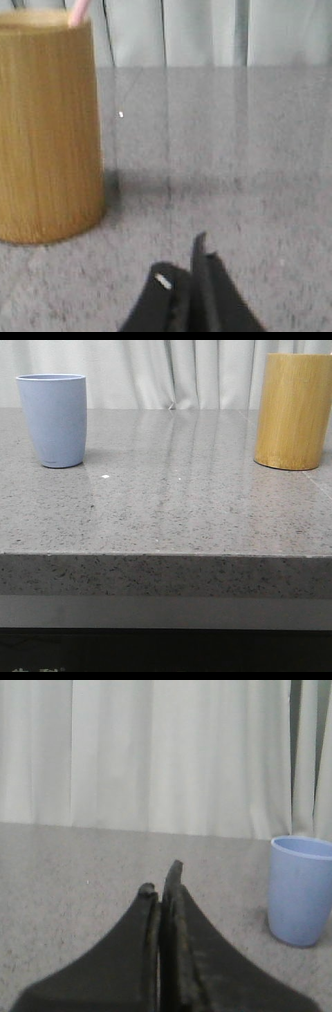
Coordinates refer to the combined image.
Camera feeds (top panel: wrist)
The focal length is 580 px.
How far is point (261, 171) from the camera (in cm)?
45.1
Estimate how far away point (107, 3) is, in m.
0.755
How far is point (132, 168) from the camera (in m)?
0.467
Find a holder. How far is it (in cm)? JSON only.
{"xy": [31, 126], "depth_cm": 33.3}
